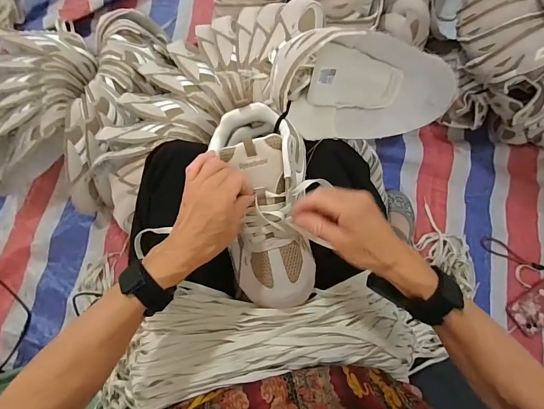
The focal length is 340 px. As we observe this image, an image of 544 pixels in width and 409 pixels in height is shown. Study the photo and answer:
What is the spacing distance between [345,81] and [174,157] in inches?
10.55

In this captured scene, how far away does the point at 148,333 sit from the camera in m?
0.419

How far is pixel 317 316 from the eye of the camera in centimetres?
40.6

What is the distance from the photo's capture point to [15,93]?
2.309ft

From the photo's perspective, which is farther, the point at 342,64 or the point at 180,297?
the point at 342,64

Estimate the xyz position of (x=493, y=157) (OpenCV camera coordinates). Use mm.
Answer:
(552, -117, 839)

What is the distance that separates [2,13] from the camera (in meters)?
0.797

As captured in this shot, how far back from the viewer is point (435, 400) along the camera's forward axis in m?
0.653

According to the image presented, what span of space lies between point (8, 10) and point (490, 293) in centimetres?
131.0

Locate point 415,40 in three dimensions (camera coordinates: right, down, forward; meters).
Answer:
(0.317, -0.363, 0.746)

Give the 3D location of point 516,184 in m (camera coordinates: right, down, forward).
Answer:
(0.597, -0.048, 0.822)

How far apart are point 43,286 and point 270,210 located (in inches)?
25.10

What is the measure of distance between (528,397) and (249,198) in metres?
0.317

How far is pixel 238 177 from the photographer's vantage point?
1.207ft

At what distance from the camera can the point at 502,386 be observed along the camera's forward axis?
0.988 ft

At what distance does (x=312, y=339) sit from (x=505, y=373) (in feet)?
0.610

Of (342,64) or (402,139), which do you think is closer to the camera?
(342,64)

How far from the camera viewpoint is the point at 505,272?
2.544 feet

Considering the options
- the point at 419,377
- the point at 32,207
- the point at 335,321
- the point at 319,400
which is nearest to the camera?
the point at 319,400

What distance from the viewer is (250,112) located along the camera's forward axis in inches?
16.99

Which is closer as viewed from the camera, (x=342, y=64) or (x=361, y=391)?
(x=361, y=391)

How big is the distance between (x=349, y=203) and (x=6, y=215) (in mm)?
820

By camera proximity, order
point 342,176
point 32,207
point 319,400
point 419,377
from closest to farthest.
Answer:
point 319,400
point 342,176
point 419,377
point 32,207
